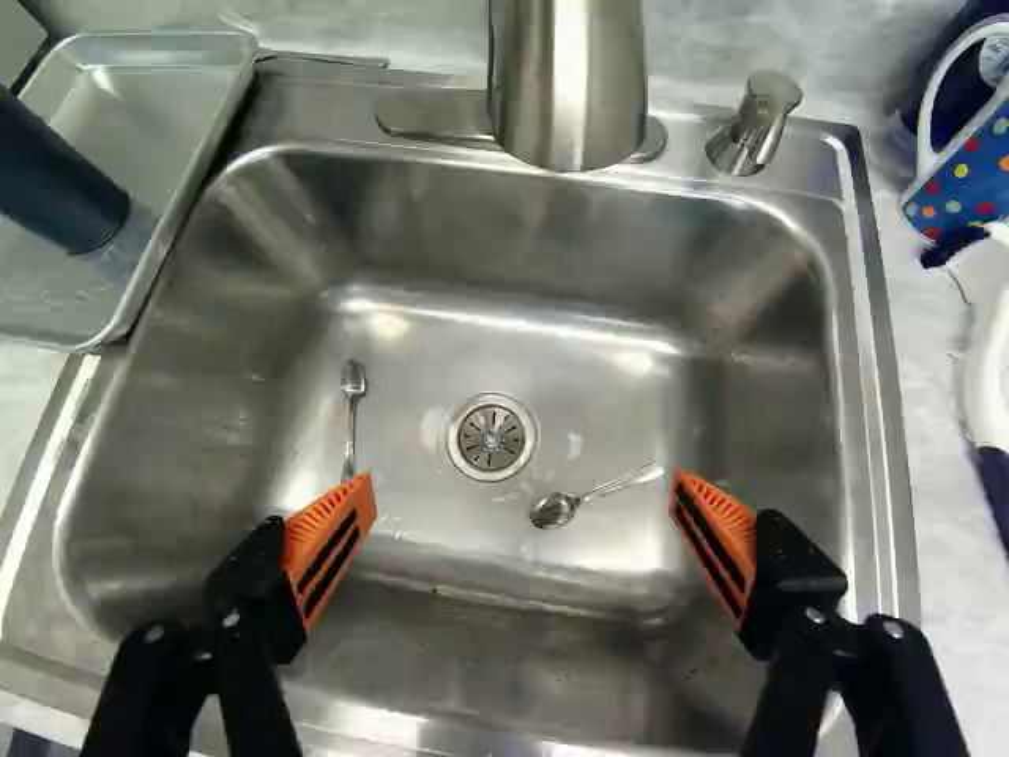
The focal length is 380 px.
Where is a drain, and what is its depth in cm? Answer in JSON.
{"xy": [492, 432], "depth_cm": 48.4}
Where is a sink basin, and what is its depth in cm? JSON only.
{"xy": [664, 311], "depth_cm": 46.0}
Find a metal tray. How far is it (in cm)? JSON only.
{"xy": [145, 103], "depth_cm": 35.4}
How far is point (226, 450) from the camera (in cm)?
37.8
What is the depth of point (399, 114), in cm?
33.8
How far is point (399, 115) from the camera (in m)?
0.34
